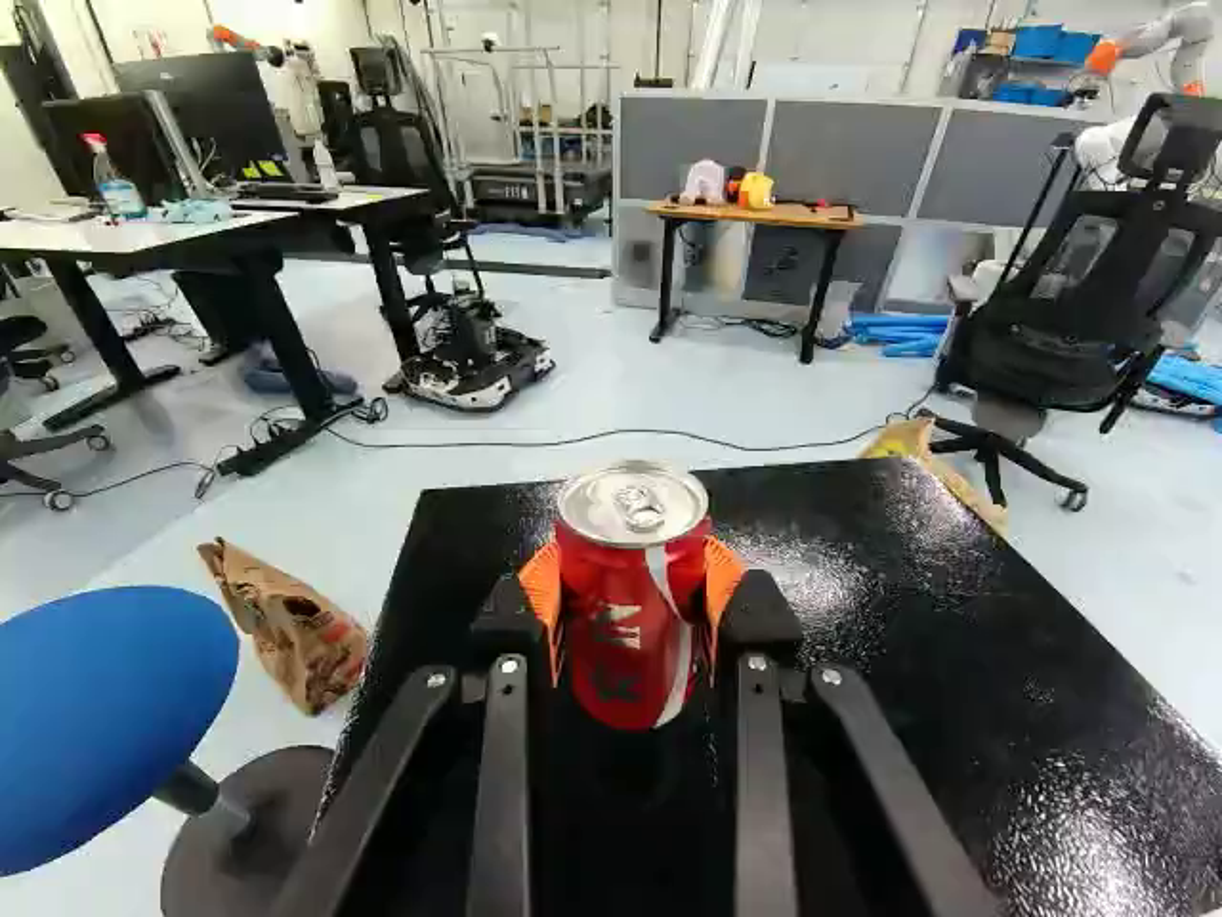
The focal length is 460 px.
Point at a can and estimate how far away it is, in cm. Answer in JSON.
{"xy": [634, 516], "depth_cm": 16.5}
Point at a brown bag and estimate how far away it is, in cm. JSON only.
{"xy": [312, 648], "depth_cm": 90.2}
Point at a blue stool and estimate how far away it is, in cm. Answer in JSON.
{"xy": [117, 677], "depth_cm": 45.5}
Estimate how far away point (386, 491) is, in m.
1.595
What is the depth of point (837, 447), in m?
1.917
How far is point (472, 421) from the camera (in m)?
1.968
